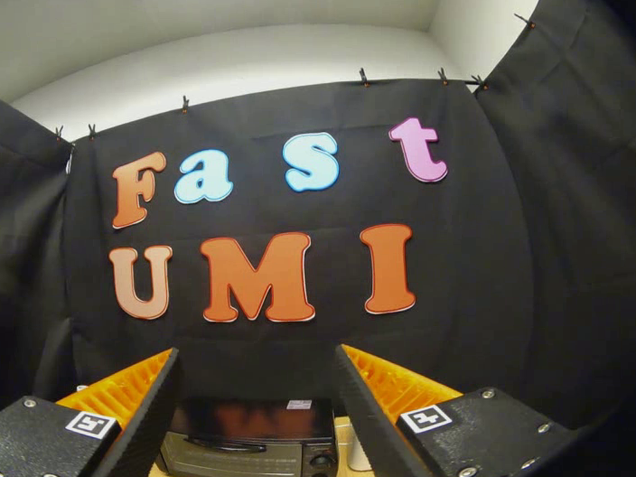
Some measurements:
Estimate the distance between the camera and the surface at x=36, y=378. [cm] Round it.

56 cm

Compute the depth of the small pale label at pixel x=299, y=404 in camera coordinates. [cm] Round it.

54 cm

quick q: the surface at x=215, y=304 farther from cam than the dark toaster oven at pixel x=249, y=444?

yes

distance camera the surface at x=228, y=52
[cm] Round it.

170 cm

